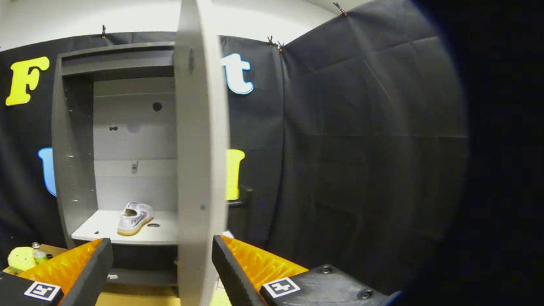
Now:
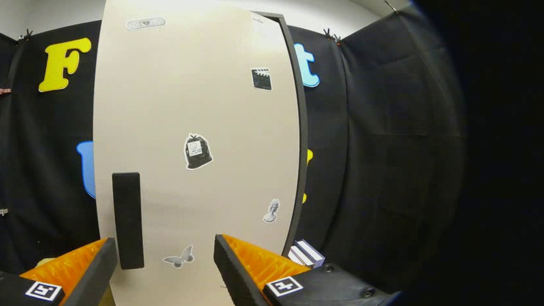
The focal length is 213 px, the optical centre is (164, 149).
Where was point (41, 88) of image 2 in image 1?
[8, 102]
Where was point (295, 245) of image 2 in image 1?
hidden
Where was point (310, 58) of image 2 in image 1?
[246, 66]
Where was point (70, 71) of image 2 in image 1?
[31, 87]
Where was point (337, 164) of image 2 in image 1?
[273, 163]
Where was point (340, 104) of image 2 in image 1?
[276, 108]
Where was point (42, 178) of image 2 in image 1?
[11, 181]
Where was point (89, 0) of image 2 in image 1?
[52, 17]
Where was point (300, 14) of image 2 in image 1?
[246, 23]
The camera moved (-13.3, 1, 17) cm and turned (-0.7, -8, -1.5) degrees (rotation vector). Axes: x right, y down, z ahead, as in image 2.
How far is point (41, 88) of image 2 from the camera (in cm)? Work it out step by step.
Match in image 1: (8, 102)
Lens distortion: too large to triangulate
Depth ≈ 96.4 cm
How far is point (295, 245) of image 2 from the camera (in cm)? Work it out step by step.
Match in image 1: hidden, so can't triangulate
Depth ≈ 54.5 cm
